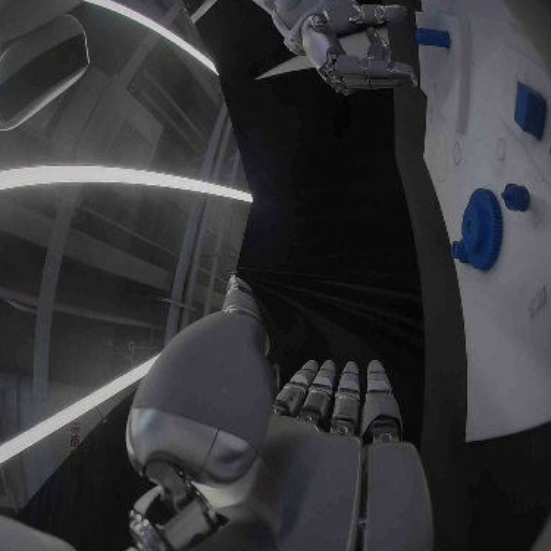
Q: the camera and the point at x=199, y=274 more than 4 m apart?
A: no
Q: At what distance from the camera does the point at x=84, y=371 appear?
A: approximately 1.42 m
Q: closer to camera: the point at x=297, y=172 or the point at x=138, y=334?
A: the point at x=297, y=172
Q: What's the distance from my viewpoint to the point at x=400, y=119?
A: approximately 0.45 m
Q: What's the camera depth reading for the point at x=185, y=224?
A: approximately 2.76 m
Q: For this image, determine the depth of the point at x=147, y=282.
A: approximately 2.19 m
